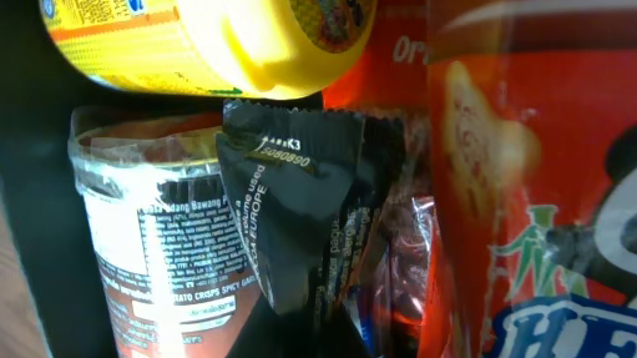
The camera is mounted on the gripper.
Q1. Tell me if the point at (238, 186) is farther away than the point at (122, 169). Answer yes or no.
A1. no

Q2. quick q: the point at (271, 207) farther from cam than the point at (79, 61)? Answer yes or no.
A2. no

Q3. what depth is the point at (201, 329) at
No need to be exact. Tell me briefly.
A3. 12 cm.

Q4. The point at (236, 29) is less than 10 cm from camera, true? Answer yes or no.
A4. yes

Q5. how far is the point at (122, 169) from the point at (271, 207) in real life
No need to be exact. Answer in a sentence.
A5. It's about 6 cm.

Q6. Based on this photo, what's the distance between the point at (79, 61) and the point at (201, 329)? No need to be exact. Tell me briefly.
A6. 9 cm or so.

